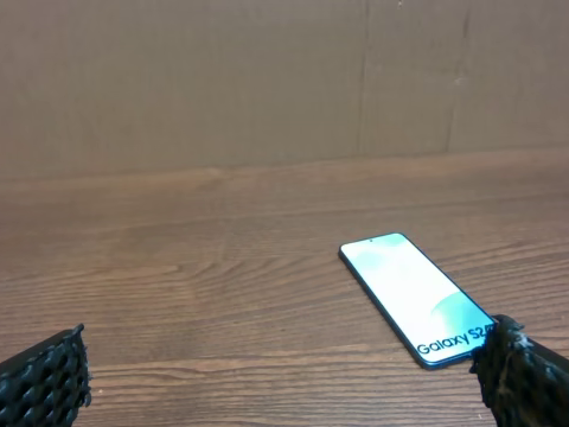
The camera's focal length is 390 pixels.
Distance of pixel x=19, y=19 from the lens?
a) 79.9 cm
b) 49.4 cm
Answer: b
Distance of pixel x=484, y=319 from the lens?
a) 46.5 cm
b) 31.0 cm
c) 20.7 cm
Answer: b
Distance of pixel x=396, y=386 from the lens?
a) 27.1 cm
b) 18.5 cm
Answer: a
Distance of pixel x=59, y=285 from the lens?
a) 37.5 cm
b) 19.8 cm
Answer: a
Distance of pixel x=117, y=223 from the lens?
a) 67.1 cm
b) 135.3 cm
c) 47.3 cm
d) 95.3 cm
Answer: c
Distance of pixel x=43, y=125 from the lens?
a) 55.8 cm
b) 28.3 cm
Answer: a
